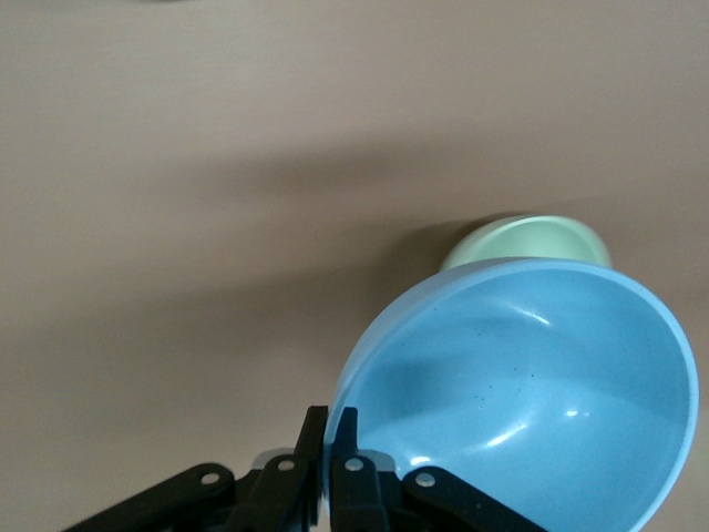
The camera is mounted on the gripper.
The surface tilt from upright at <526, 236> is 77°.
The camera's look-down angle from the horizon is 67°.
